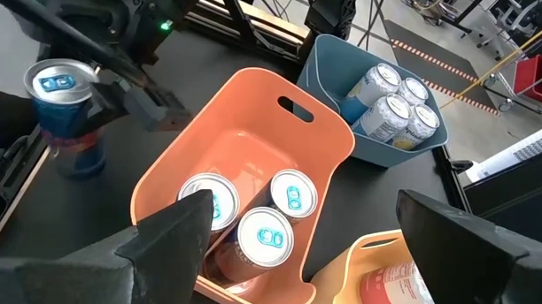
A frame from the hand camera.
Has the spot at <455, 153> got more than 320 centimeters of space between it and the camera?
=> No
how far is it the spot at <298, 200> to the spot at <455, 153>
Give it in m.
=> Roughly 2.504 meters.
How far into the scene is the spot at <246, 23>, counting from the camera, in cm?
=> 56.3 centimeters from the camera.
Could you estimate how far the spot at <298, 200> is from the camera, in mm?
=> About 281 millimeters.
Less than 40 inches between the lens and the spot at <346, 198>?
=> Yes
